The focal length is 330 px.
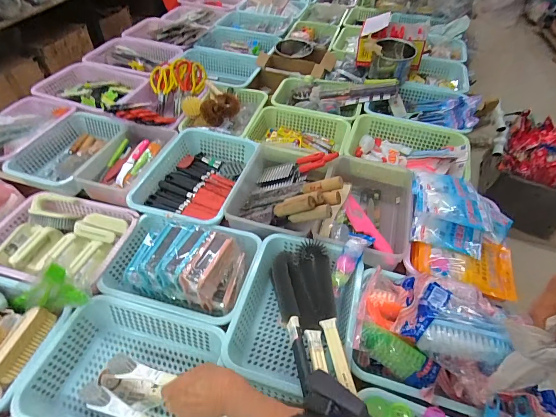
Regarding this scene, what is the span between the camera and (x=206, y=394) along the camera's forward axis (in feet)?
1.442

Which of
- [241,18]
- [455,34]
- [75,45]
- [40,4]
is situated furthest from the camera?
[75,45]

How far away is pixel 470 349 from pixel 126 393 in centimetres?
59.4

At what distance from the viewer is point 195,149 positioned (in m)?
1.025

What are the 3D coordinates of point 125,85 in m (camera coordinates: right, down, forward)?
(-0.584, -0.470, 1.270)

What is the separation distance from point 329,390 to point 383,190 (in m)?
0.595

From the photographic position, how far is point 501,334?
1.720ft

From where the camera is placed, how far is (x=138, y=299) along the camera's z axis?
655mm

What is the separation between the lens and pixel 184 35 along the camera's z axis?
1534 mm

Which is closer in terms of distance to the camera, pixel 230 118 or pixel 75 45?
pixel 230 118

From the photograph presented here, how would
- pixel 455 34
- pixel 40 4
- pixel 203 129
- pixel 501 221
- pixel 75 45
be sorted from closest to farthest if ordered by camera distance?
1. pixel 501 221
2. pixel 203 129
3. pixel 455 34
4. pixel 40 4
5. pixel 75 45

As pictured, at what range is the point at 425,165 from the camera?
94.2 centimetres

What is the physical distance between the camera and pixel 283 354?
0.654 metres

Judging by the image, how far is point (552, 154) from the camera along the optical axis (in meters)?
1.322

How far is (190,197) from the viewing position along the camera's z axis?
35.95 inches

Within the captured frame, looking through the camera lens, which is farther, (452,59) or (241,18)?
(241,18)

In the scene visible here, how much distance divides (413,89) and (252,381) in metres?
1.097

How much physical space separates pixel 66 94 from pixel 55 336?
0.991 m

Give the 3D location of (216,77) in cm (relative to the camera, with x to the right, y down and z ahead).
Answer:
(-27.0, -57.6, 145.6)

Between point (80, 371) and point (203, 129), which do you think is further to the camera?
point (203, 129)

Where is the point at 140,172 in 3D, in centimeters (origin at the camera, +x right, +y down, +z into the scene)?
(-39.5, -10.2, 95.6)

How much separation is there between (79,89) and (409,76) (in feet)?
4.062

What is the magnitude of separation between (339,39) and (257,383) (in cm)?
143.2
